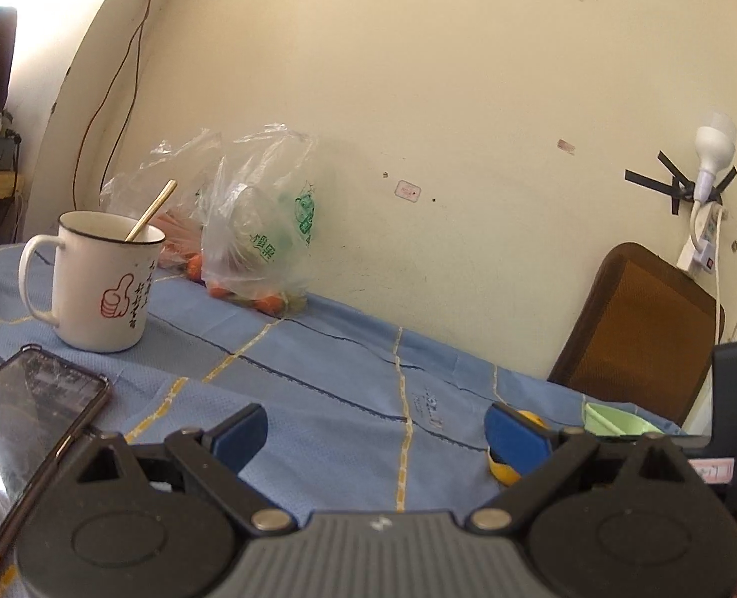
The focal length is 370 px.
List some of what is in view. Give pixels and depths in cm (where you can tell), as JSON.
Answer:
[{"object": "phone", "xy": [28, 418]}, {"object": "clear plastic bag", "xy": [257, 239]}, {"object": "wall", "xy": [447, 104], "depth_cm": 49.2}, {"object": "spoon", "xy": [151, 211], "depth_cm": 27.2}, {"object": "white mug", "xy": [104, 284], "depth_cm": 20.3}]

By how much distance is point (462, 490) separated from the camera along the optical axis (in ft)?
0.77

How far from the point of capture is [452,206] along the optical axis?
52.1 cm

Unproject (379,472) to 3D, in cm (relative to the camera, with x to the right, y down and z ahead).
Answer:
(0.7, 11.3, 22.5)

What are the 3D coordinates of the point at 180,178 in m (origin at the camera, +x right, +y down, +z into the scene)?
(-0.238, -0.155, 0.413)

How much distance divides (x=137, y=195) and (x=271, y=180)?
18.9 centimetres

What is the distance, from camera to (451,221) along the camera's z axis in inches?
20.70

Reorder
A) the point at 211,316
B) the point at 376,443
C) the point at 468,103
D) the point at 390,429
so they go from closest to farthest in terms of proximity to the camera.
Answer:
1. the point at 376,443
2. the point at 390,429
3. the point at 211,316
4. the point at 468,103

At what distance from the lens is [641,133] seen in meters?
0.47

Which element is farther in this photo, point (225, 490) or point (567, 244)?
point (567, 244)

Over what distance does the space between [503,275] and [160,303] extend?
46.0cm

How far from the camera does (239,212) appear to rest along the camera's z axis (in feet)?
1.21

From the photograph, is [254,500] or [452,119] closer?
[254,500]

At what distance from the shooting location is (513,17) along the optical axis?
446 millimetres

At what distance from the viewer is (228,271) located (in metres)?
0.39

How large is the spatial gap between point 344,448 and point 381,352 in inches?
9.90

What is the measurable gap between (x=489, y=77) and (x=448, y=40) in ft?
0.29

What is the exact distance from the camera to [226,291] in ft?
1.40
